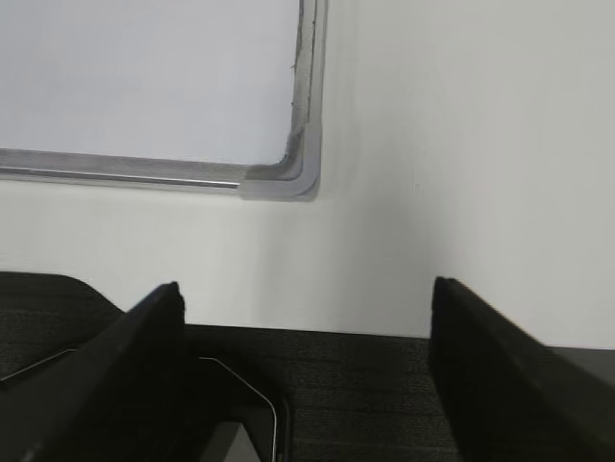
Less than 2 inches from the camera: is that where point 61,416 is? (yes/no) No.
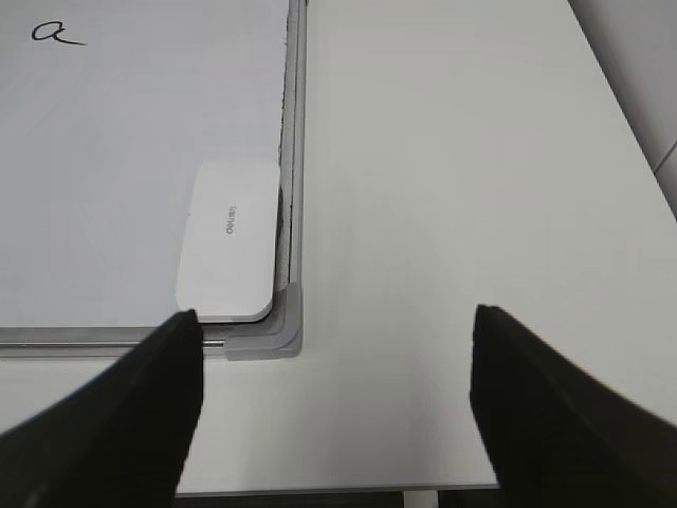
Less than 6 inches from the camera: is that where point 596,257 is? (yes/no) No.
